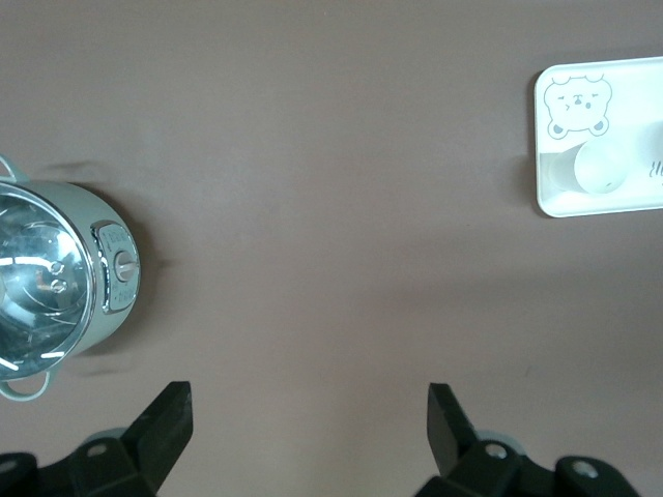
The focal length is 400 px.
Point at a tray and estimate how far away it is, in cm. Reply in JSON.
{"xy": [597, 109], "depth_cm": 59.6}
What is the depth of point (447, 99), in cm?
59.0
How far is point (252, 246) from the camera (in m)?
0.607
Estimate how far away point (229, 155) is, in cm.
59.0
